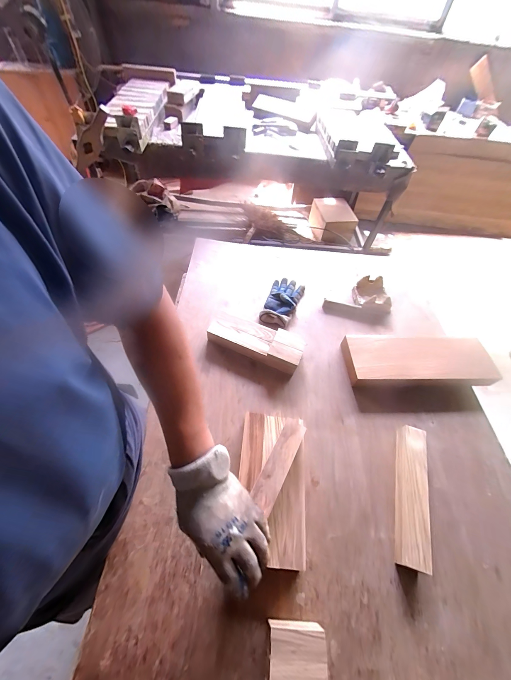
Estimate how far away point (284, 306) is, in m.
0.81
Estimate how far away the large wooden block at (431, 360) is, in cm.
70.4
